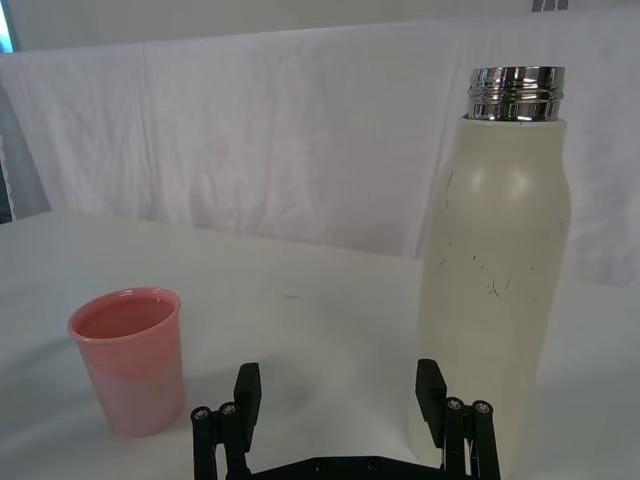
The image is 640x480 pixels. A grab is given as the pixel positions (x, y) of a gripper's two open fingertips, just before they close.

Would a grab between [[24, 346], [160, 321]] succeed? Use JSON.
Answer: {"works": false, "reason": "finger_hits_object"}

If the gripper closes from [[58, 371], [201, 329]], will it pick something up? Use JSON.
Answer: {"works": true}

